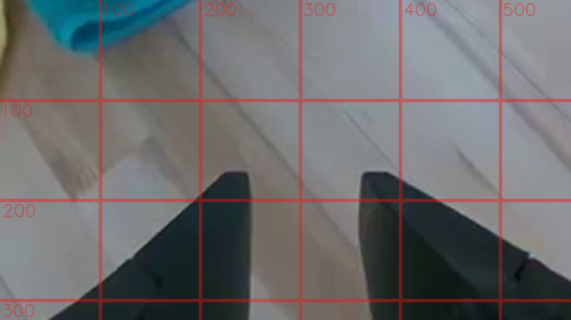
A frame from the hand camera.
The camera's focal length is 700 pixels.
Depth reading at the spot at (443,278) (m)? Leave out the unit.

0.074

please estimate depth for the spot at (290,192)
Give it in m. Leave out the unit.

0.270

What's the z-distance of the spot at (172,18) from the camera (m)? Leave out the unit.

0.285

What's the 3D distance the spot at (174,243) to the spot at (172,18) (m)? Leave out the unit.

0.220

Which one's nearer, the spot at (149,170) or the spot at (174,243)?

spot at (174,243)

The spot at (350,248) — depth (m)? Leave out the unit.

0.263

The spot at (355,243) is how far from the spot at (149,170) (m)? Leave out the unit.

0.086

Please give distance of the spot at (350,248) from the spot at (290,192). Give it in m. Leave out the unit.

0.030

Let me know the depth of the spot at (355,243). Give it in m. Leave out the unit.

0.263

